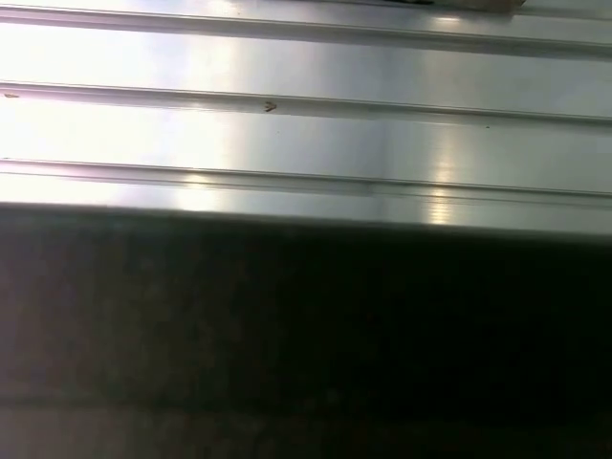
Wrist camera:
**Tell me the distance between the surface at x=292, y=80 and the surface at x=465, y=137. (Unit: centimeters) Roughly is fine. Leave out the unit.**
10

**Guess how far the surface at x=76, y=72 is from the lens. (Unit: centimeters) Roughly is fine. Leave out the unit.**
20

**8 centimeters — is the surface at x=147, y=161 closer than that to the camera? (Y/N)**
N.

**Depth of the surface at x=465, y=137 from the viewer? (Unit: centimeters) Roughly is fine. Leave out the unit.**
20

**please estimate depth for the surface at x=304, y=174
(Unit: centimeters) Roughly is fine. Leave out the unit.**
20

